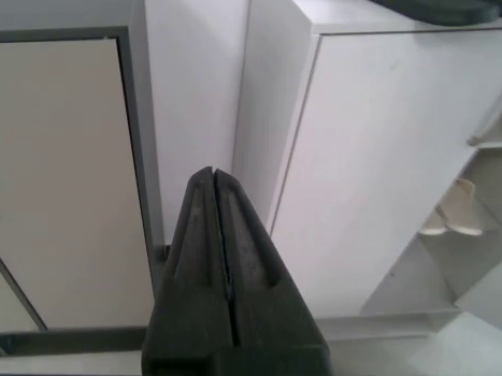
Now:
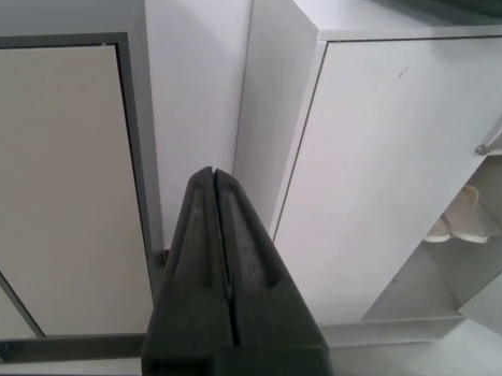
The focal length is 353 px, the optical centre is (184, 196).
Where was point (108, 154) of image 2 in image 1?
[109, 146]
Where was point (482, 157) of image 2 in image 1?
[473, 148]
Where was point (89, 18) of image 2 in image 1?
[91, 14]
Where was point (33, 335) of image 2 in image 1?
[36, 328]
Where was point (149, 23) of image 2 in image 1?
[149, 20]
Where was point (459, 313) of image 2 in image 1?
[456, 305]
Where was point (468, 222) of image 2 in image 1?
[464, 216]
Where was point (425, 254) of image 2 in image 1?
[421, 246]
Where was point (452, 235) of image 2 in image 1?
[447, 228]
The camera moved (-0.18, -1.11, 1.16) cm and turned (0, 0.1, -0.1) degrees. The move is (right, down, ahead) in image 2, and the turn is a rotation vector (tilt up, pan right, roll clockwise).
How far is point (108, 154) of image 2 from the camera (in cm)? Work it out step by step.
Match in image 1: (109, 146)
Lens distortion: small
Corrected for the turn = (109, 146) rotated by (0, -0.1, 0.1) degrees = (108, 146)
Parallax in y = 146 − 154 = -8 px, too small to triangulate
Estimated depth ≈ 41.3 cm
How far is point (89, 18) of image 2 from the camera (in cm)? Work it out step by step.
Match in image 1: (91, 14)
Lens distortion: small
Corrected for the turn = (91, 14) rotated by (0, -0.1, 0.1) degrees = (91, 14)
Parallax in y = 14 − 18 = -4 px, too small to triangulate
Estimated depth ≈ 34.0 cm
